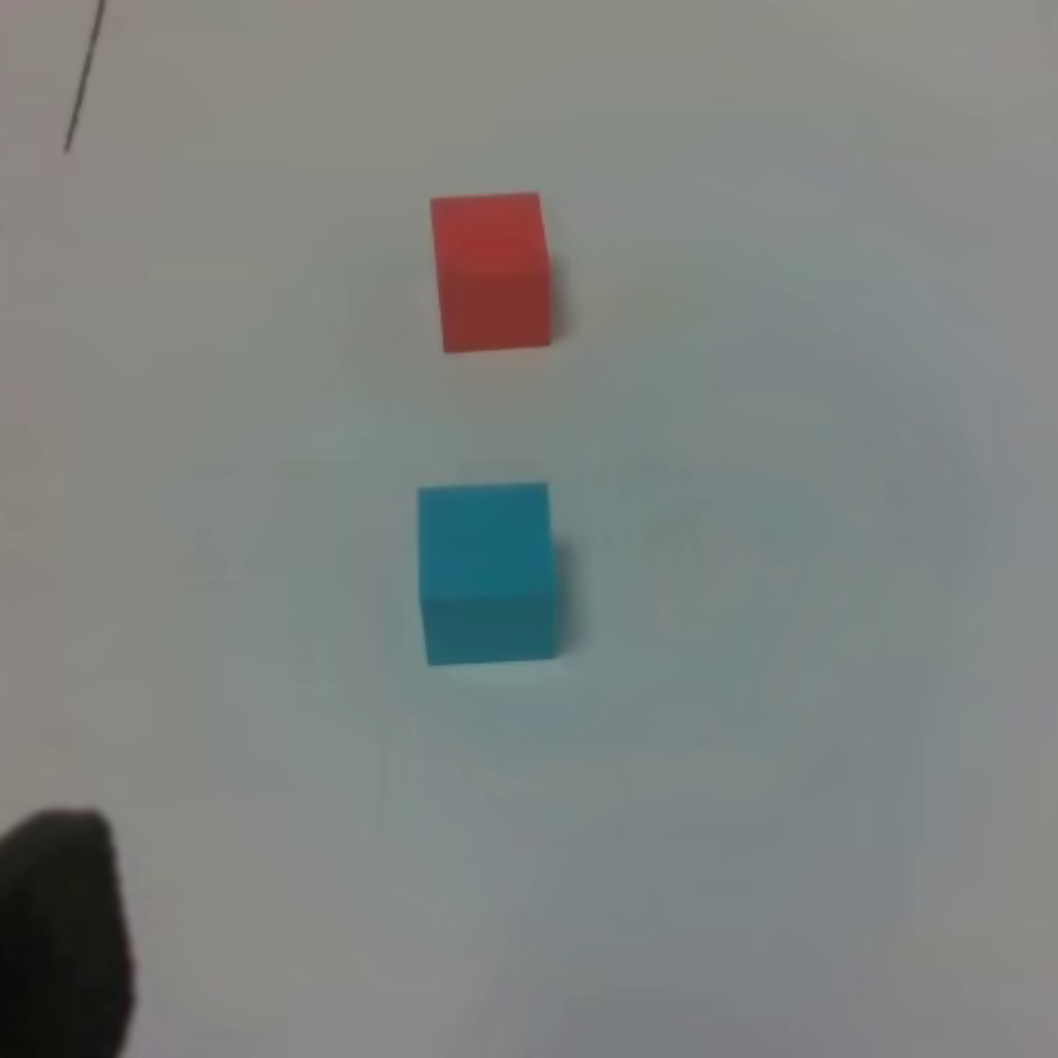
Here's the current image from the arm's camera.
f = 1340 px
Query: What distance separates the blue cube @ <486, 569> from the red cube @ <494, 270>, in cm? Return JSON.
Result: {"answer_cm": 13.5}
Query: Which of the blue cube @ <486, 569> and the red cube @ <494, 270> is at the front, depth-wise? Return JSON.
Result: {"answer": "blue cube"}
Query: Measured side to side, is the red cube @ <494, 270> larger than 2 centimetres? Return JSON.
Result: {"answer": true}
